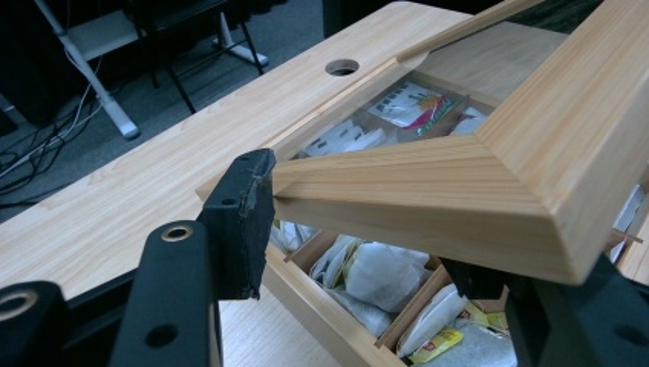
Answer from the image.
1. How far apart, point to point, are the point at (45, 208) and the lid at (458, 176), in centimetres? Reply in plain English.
The Euclidean distance from the point at (45, 208) to the lid at (458, 176) measures 43.4cm.
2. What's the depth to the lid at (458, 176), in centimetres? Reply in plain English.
The lid at (458, 176) is at a depth of 7.4cm.
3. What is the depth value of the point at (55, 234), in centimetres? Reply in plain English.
Relative to the camera, the point at (55, 234) sits at a depth of 32.7cm.
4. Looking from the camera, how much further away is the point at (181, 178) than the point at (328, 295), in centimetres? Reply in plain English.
Seen from the camera, the point at (181, 178) lies further off than the point at (328, 295) by about 18.3cm.
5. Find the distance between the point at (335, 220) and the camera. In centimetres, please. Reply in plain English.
The depth of the point at (335, 220) is 10.0cm.
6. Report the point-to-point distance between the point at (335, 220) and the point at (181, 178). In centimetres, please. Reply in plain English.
The point at (335, 220) and the point at (181, 178) sit about 30.8cm from each other.
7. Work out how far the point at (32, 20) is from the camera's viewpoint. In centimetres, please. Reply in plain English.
Measured from the camera, the point at (32, 20) is 149.1cm away.
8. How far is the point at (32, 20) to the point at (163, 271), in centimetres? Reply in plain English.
The direct distance between the point at (32, 20) and the point at (163, 271) works out to 206.2cm.
